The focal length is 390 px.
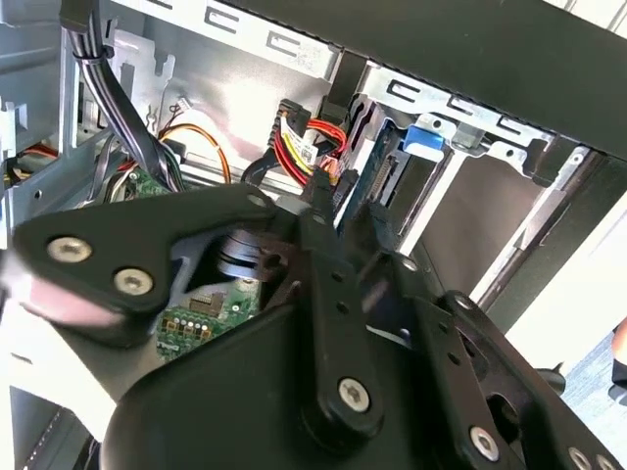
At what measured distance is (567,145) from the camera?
0.154 meters

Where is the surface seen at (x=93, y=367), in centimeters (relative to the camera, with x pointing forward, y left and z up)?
(6.2, 3.5, -2.2)

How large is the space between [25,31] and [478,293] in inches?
11.52

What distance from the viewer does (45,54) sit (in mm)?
246

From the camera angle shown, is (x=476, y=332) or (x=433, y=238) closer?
(x=476, y=332)

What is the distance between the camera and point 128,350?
0.067m

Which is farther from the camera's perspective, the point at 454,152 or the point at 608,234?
the point at 608,234

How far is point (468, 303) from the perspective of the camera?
0.389 ft

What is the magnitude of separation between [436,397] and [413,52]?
0.112 m

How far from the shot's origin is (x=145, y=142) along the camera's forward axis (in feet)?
0.663

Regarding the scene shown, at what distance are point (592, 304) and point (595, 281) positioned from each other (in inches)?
1.28

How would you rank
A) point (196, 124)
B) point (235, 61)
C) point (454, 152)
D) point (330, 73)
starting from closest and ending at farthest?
point (330, 73) < point (454, 152) < point (235, 61) < point (196, 124)

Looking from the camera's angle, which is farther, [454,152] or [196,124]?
[196,124]

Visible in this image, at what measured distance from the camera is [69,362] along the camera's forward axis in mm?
64

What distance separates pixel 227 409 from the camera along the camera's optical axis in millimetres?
60

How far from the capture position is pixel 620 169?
0.505ft

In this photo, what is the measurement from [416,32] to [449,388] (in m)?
0.113

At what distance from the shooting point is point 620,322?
0.440 m

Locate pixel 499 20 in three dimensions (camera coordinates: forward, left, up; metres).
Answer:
(0.128, -0.062, 0.071)

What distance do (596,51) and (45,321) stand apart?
6.95 inches

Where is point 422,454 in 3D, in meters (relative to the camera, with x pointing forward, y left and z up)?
(0.067, -0.019, -0.039)

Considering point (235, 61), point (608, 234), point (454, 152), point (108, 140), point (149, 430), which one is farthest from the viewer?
point (608, 234)

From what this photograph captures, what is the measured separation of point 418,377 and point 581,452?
3.4 centimetres
